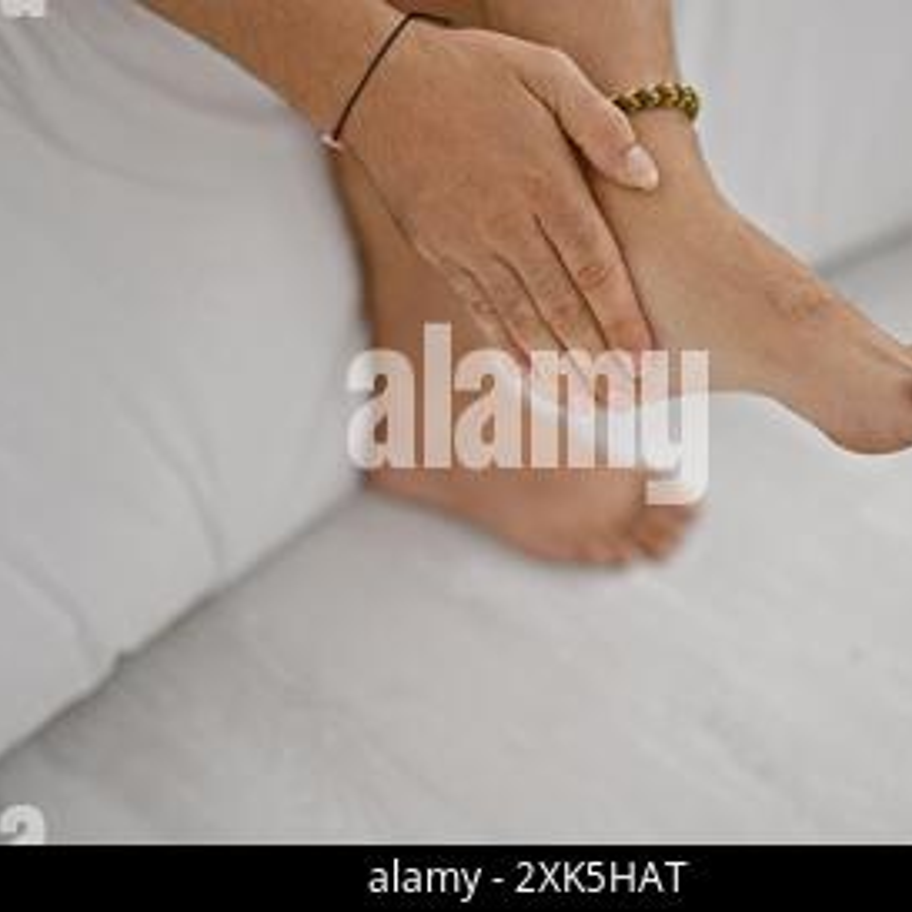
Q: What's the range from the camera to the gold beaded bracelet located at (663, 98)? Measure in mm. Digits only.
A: 954
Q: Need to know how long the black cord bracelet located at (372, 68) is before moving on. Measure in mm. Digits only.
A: 69
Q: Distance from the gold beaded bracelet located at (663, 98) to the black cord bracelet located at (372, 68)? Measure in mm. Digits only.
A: 127
